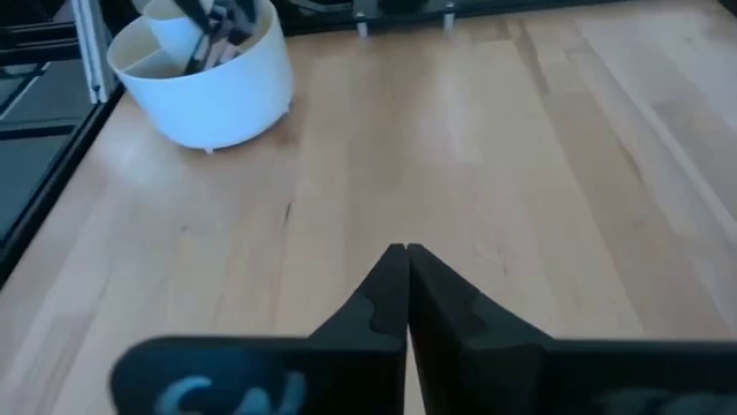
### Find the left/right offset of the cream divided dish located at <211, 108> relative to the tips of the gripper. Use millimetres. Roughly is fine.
142 left

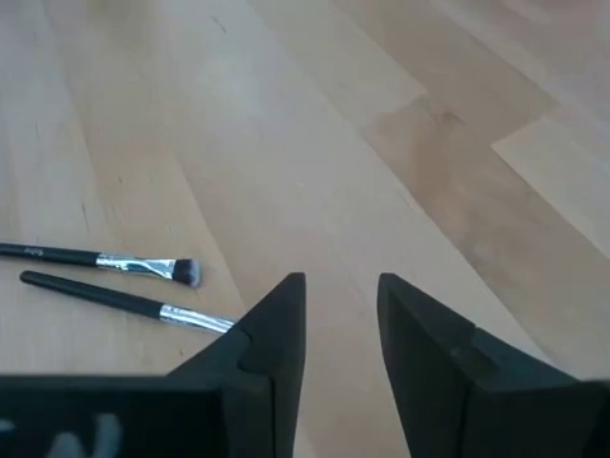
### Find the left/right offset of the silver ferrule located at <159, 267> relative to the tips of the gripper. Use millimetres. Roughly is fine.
81 left

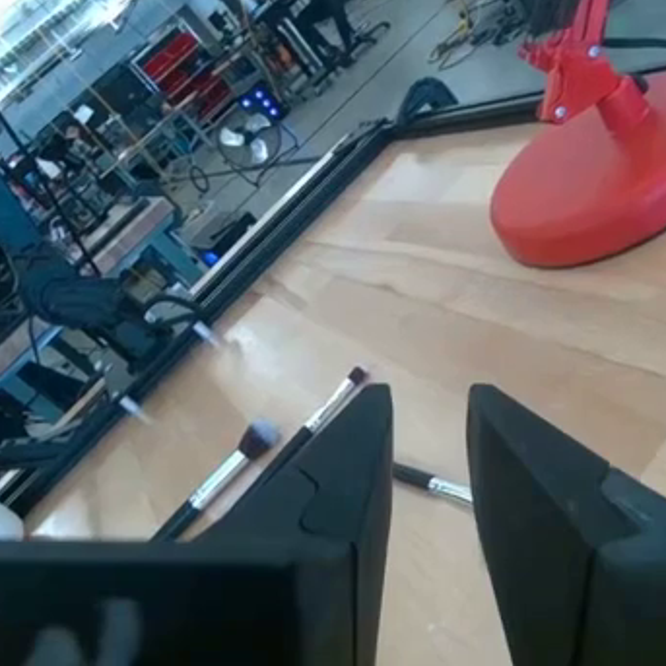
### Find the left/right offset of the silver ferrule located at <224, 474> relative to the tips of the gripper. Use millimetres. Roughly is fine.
112 left

